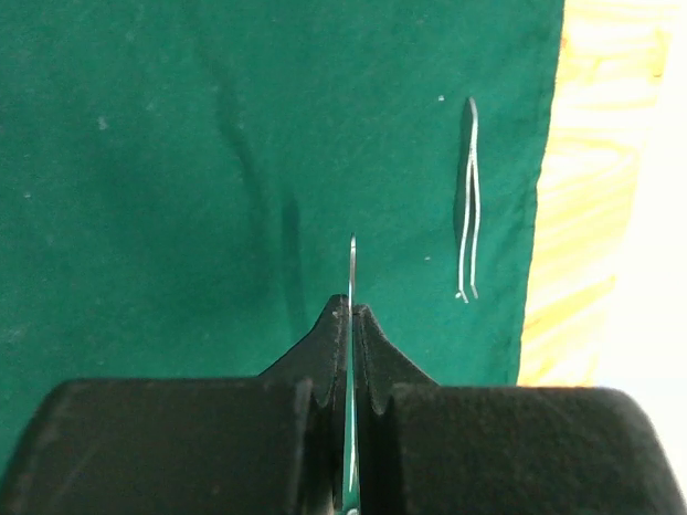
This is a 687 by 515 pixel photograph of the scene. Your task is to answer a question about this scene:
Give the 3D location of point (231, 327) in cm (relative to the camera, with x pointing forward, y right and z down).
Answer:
(16.2, -4.2, 2.6)

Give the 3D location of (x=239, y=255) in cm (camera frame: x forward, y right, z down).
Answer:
(15.5, -3.7, -0.1)

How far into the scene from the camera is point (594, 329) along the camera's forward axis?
0.380 metres

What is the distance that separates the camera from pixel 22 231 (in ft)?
0.381

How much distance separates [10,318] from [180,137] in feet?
0.229

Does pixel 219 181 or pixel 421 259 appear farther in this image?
pixel 421 259

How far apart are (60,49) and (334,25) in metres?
0.084

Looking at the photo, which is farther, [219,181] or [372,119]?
[372,119]

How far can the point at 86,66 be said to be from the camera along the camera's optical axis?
0.113m

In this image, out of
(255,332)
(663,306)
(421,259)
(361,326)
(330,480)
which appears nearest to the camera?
(330,480)

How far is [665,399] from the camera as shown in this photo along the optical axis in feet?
1.421

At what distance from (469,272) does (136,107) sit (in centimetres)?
17.5

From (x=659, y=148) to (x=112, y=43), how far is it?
399 millimetres

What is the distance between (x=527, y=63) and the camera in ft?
0.684

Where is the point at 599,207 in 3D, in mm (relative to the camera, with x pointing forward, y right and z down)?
(314, 190, -37)

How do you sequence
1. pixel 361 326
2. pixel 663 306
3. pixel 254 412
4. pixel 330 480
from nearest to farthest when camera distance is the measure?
1. pixel 254 412
2. pixel 330 480
3. pixel 361 326
4. pixel 663 306

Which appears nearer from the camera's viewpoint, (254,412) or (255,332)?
(254,412)

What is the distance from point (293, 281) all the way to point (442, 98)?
102 millimetres

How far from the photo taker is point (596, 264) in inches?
13.43

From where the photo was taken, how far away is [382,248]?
192 millimetres

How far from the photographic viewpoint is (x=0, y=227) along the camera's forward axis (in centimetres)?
11.3

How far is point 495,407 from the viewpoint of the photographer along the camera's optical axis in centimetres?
3.3

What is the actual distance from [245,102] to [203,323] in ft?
0.254
